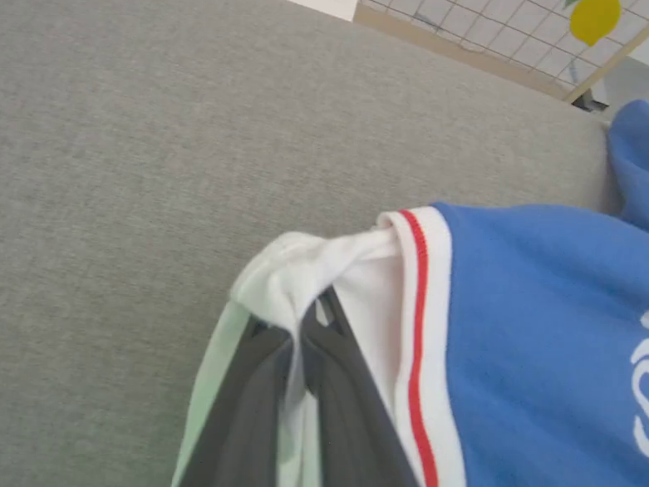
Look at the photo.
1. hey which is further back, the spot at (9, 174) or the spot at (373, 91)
the spot at (373, 91)
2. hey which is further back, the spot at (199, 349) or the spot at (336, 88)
the spot at (336, 88)
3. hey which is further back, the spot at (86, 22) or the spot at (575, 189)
the spot at (575, 189)
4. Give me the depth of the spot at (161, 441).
roughly 5.0 in
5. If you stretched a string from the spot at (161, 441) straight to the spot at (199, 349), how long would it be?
roughly 1.3 in
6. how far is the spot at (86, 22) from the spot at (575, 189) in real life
roughly 10.8 in
